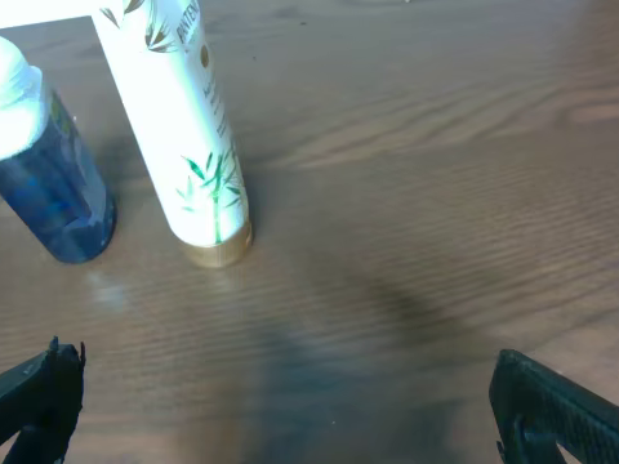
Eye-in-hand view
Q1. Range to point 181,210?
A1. 22.1 centimeters

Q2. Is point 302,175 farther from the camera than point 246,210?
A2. yes

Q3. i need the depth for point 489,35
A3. 43.1 centimeters

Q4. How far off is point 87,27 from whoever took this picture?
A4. 48.6 centimeters

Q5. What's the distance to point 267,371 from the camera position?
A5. 21.8 centimeters

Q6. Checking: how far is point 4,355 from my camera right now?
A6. 22.5 centimeters

